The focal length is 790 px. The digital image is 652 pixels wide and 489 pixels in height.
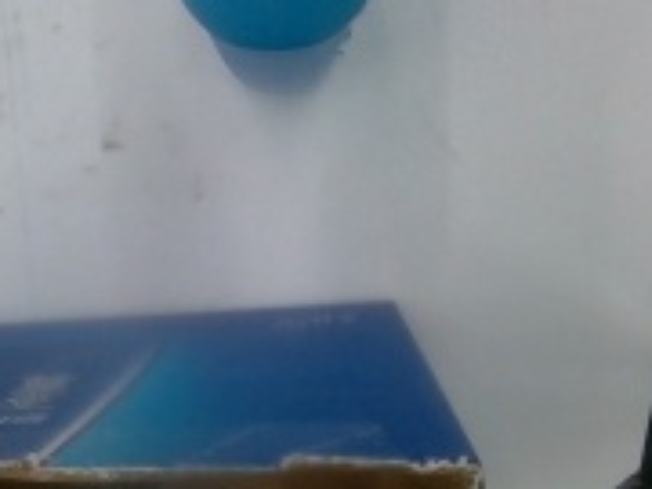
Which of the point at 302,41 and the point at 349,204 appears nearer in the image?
the point at 302,41

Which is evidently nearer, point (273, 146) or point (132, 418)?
point (132, 418)

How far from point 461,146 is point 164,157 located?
0.125m

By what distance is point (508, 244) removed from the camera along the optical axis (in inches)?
13.81

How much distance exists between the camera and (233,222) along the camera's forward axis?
1.114ft

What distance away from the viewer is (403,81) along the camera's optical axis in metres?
0.336

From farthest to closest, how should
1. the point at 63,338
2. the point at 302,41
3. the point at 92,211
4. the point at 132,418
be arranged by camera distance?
the point at 92,211 → the point at 63,338 → the point at 132,418 → the point at 302,41

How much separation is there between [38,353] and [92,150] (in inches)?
3.69

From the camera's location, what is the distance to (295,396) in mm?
229

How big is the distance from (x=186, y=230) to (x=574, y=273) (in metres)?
0.169

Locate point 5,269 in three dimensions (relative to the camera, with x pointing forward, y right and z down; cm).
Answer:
(33.5, -14.2, 1.1)

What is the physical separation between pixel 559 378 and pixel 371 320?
0.100 meters

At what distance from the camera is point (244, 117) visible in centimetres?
33.3

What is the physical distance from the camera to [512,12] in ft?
1.102

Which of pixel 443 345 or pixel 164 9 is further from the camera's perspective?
pixel 443 345

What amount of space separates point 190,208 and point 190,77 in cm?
5.4

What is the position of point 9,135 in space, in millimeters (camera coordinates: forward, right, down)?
(326, -136, -47)

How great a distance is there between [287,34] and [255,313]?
0.611 ft

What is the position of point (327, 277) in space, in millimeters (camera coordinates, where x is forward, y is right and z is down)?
(346, 0, 14)

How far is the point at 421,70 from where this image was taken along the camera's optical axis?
33.6cm

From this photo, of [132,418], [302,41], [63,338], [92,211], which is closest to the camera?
[302,41]

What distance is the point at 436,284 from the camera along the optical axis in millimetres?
351

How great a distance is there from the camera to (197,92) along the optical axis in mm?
329
